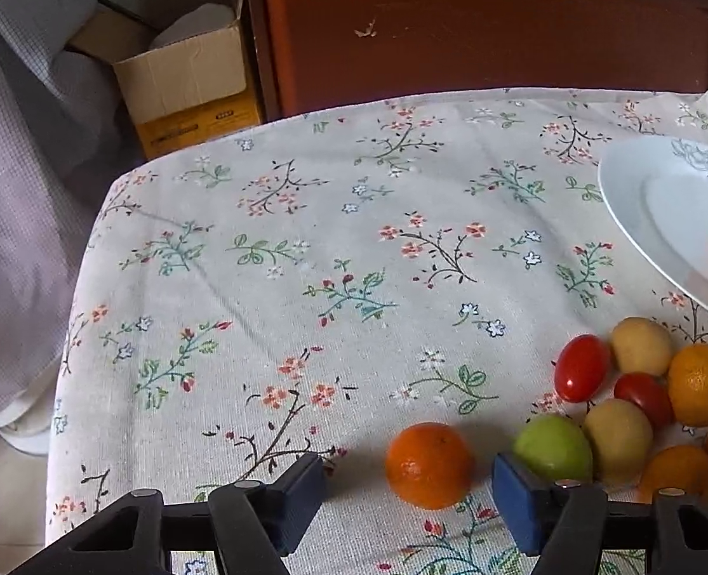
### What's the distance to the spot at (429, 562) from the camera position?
0.134m.

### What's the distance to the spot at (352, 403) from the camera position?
0.182m.

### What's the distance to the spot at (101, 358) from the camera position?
0.206m.

